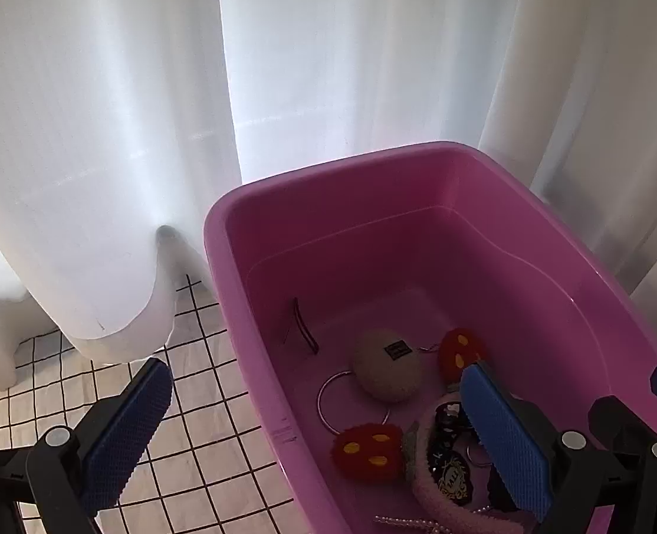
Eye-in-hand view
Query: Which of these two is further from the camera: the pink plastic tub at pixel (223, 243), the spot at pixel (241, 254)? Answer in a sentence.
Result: Of the pink plastic tub at pixel (223, 243) and the spot at pixel (241, 254), the camera is farther from the spot at pixel (241, 254).
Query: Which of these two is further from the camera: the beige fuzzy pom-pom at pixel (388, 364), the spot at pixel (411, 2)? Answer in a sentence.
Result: Of the beige fuzzy pom-pom at pixel (388, 364) and the spot at pixel (411, 2), the camera is farther from the beige fuzzy pom-pom at pixel (388, 364).
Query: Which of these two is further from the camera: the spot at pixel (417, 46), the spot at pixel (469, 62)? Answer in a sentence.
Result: Of the spot at pixel (417, 46) and the spot at pixel (469, 62), the camera is farther from the spot at pixel (469, 62).
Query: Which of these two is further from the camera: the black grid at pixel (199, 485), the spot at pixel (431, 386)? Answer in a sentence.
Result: Of the black grid at pixel (199, 485) and the spot at pixel (431, 386), the camera is farther from the spot at pixel (431, 386).
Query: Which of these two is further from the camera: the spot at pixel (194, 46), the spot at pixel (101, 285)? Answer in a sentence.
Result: Of the spot at pixel (194, 46) and the spot at pixel (101, 285), the camera is farther from the spot at pixel (101, 285).
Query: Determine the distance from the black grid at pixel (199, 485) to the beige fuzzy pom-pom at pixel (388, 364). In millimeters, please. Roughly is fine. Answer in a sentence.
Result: The Euclidean distance from the black grid at pixel (199, 485) to the beige fuzzy pom-pom at pixel (388, 364) measures 211 mm.
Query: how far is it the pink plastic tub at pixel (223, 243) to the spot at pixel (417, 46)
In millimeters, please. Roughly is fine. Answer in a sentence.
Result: The real-world distance between the pink plastic tub at pixel (223, 243) and the spot at pixel (417, 46) is approximately 207 mm.
